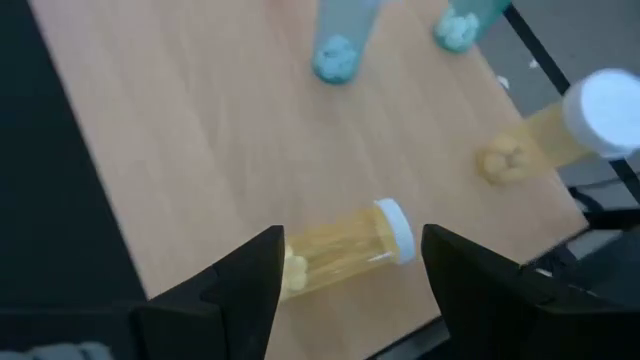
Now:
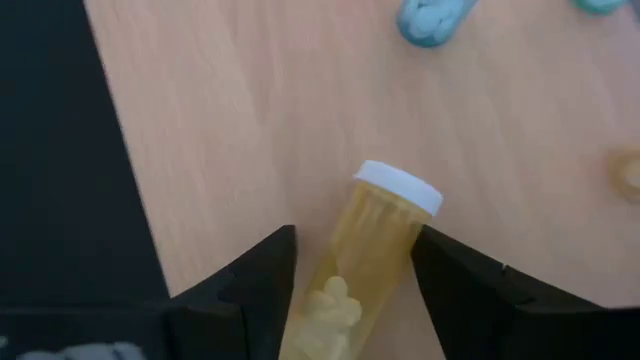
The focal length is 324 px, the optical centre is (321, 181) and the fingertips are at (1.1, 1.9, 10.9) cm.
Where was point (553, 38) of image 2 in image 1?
[427, 71]
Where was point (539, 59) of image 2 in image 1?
[420, 87]
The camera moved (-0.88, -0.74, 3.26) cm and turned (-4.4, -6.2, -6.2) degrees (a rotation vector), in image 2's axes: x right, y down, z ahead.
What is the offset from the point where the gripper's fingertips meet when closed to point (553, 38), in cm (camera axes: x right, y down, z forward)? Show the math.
In image 1: (427, 71)
Lens distortion: small
With the camera's turn undone = (427, 71) rotated by (4.4, 6.2, 6.2) degrees = (485, 52)
Shift in x = 485 - 553 = -68 px
Pixels from centre = 485 - 321 = 164 px
Depth = (focal length * move right - pixels from centre * move ahead) / shift = (324 * (-0.88) - 164 * 3.26) / (-68) = (-285.12 - 534.64) / (-68) = -819.76 / (-68) = 12.1 cm
Right of the camera = (x - centre x) * depth / focal length = (553 - 321) * 12.1 / 324 = 8.7 cm
Down from the camera = (y - centre y) * depth / focal length = (38 - 181) * 12.1 / 324 = -5.3 cm
From the fingertips = (right, down, depth) - fingertips = (8.7, -5.3, 12.1) - (1.1, 1.9, 10.9) = (7.6, -7.2, 1.2) cm
Between the fingers? no
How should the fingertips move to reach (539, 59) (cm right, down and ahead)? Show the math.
In image 1: (420, 87)
Lens distortion: small
With the camera's turn undone = (420, 87) rotated by (4.4, 6.2, 6.2) degrees = (475, 69)
Shift in x = 475 - 539 = -64 px
Pixels from centre = 475 - 321 = 154 px
Depth = (focal length * move right - pixels from centre * move ahead) / shift = (324 * (-0.88) - 154 * 3.26) / (-64) = (-285.12 - 502.04) / (-64) = -787.16 / (-64) = 12.3 cm
Right of the camera = (x - centre x) * depth / focal length = (539 - 321) * 12.3 / 324 = 8.3 cm
Down from the camera = (y - centre y) * depth / focal length = (59 - 181) * 12.3 / 324 = -4.6 cm
From the fingertips = (right, down, depth) - fingertips = (8.3, -4.6, 12.3) - (1.1, 1.9, 10.9) = (7.2, -6.5, 1.4) cm
Between the fingers? no
